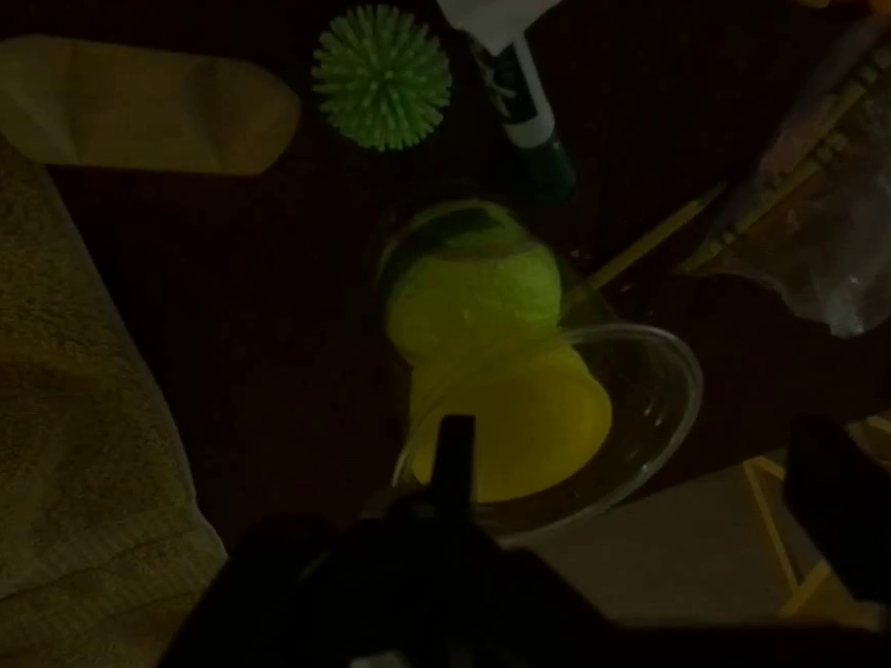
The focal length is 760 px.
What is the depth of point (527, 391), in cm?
21.6
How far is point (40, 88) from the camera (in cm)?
18.6
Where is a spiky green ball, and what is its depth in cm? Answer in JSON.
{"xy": [381, 71], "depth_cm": 20.7}
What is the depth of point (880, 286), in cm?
33.7
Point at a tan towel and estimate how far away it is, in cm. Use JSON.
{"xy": [27, 549], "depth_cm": 30.1}
